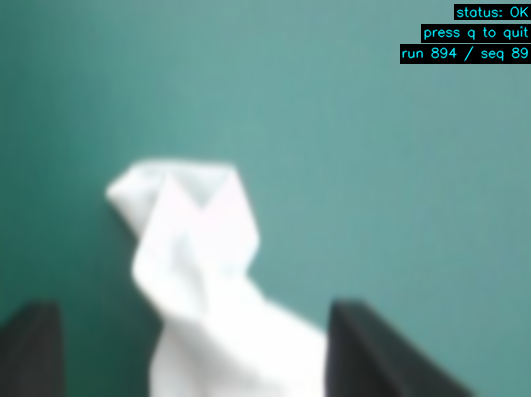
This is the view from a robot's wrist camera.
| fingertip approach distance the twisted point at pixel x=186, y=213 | 8.4 cm |
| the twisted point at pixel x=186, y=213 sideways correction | 0.3 cm left |
